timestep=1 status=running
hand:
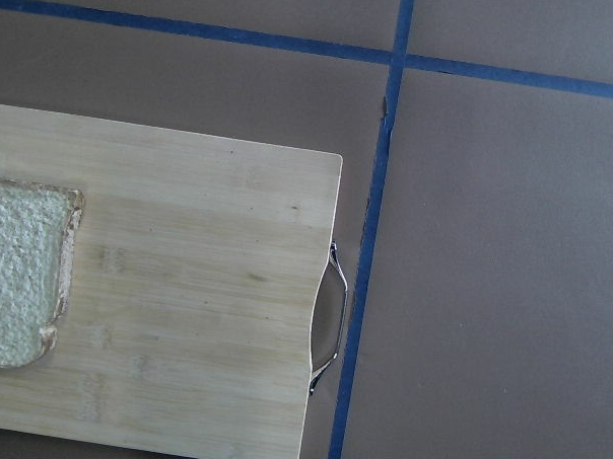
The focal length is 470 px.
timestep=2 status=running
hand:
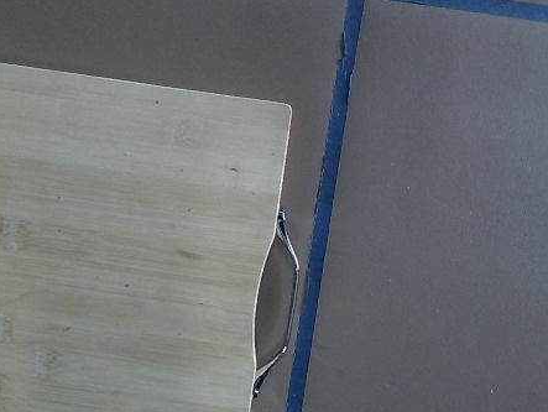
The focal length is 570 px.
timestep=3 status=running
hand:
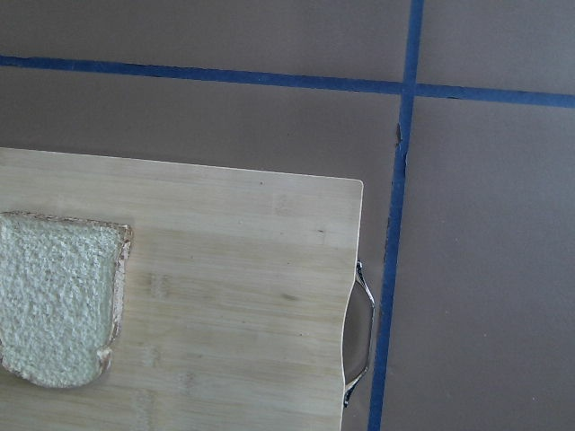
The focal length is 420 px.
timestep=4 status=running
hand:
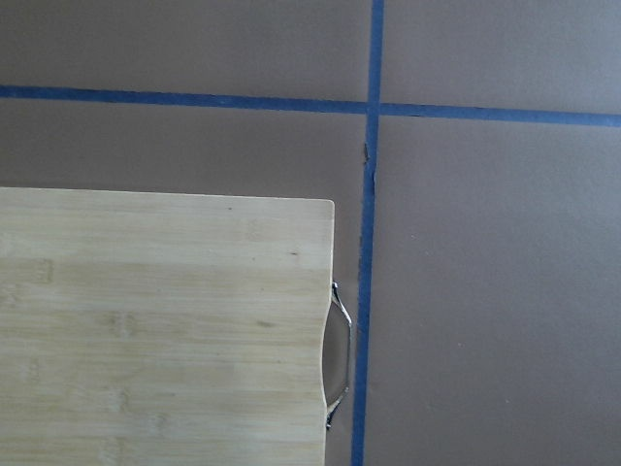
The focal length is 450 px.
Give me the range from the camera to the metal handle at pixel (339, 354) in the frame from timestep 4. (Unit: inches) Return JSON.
{"answer_in": 14.4}
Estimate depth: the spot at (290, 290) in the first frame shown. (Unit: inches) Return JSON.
{"answer_in": 13.9}
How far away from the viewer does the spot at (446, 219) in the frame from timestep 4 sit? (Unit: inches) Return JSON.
{"answer_in": 14.8}
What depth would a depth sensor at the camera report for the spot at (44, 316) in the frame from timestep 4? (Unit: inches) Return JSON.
{"answer_in": 13.5}
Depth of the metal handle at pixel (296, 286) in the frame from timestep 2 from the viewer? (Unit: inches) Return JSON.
{"answer_in": 14.4}
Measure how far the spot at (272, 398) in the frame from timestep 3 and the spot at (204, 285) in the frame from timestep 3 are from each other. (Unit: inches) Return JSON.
{"answer_in": 4.2}
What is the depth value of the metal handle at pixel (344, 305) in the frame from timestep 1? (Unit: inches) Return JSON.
{"answer_in": 14.3}
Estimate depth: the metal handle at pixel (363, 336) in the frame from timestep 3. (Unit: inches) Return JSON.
{"answer_in": 13.5}
